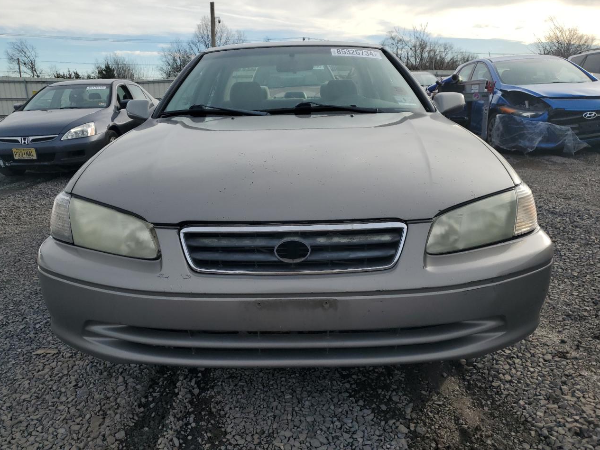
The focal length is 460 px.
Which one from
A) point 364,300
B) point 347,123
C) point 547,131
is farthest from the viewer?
point 547,131

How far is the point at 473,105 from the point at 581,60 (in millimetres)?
5002

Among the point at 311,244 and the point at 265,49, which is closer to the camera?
the point at 311,244

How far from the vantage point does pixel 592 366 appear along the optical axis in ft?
6.56

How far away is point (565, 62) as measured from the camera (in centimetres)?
788

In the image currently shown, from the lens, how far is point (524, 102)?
6903mm

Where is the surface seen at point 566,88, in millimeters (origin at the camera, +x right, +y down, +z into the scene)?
(3934, -2009, 6830)

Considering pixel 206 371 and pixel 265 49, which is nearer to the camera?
pixel 206 371

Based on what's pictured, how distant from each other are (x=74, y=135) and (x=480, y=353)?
254 inches

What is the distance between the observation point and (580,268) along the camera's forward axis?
3.03 m

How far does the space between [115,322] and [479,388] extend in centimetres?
143

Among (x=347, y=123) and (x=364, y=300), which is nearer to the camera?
(x=364, y=300)

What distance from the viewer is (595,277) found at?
2.89 meters

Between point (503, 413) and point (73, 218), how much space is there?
1.76 metres

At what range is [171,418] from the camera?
1737 mm

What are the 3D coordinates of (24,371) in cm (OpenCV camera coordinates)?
(-125, 66, 209)

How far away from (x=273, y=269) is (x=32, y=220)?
419 cm

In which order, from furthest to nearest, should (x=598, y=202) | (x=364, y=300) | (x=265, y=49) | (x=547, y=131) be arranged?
1. (x=547, y=131)
2. (x=598, y=202)
3. (x=265, y=49)
4. (x=364, y=300)

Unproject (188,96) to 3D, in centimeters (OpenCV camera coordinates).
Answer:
(-69, -79, 283)

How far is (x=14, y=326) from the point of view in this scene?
2.51m

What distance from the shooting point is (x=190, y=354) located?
1590mm

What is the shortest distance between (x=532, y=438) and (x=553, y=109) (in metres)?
6.20

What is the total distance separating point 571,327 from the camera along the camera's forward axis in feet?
7.67
